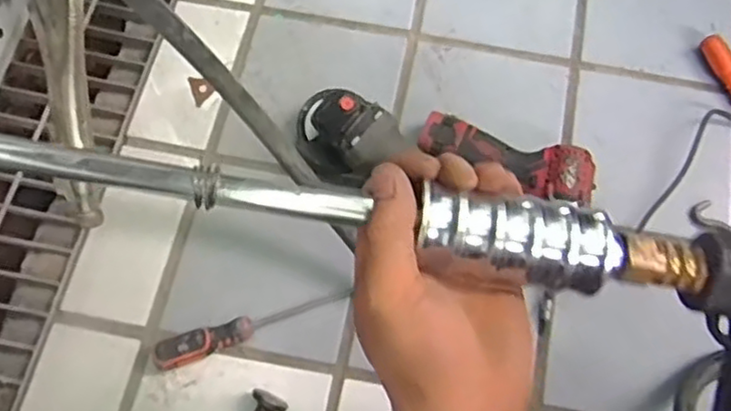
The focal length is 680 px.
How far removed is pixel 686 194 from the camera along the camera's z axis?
790mm

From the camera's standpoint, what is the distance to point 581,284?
34.0 cm

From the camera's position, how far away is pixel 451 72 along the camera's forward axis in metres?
0.861

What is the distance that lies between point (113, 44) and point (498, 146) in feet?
1.725

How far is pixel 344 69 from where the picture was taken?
87.9cm

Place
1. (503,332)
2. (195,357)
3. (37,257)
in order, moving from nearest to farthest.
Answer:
(503,332) → (195,357) → (37,257)

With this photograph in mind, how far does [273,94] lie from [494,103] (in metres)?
0.277

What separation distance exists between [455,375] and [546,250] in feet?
0.249

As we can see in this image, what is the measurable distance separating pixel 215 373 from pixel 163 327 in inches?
3.06

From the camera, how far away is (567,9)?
0.872 m

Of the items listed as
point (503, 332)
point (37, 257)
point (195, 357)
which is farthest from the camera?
point (37, 257)

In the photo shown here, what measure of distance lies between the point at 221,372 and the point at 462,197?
0.508 meters

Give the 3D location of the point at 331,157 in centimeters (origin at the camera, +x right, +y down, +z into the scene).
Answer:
(-3.7, -5.7, 79.4)

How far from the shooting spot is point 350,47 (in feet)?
2.905

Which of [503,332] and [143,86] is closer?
[503,332]

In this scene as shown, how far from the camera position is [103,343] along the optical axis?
2.558 ft

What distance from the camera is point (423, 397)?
0.995ft

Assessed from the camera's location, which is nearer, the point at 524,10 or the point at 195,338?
the point at 195,338

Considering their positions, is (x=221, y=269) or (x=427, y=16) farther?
(x=427, y=16)

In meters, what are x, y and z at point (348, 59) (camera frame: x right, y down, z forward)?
(-0.021, -0.191, 0.882)

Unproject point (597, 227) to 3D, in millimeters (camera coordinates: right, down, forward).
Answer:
(115, 11, 329)

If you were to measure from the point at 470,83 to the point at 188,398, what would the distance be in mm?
487

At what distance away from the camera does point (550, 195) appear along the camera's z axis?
2.470 ft
